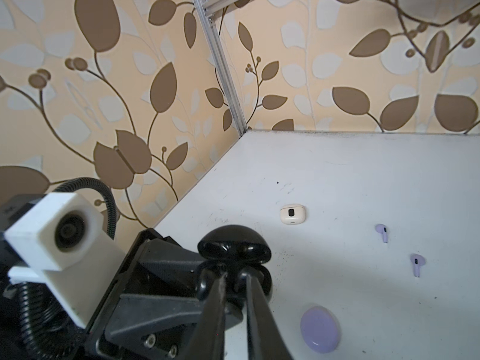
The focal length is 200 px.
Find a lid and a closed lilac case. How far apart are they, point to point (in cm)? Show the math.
Lid: pixel (233, 242), depth ≈ 12.7 cm
Closed lilac case: pixel (320, 328), depth ≈ 27.9 cm
Offset across the image ≈ 19.8 cm
Depth offset = 27.9 - 12.7 = 15.2 cm
Straight-line distance = √(offset across the image² + depth offset²) = √(19.8² + 15.2²) = 25.0 cm
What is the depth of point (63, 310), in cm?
14.2
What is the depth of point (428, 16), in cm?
41.3
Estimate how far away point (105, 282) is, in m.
0.150
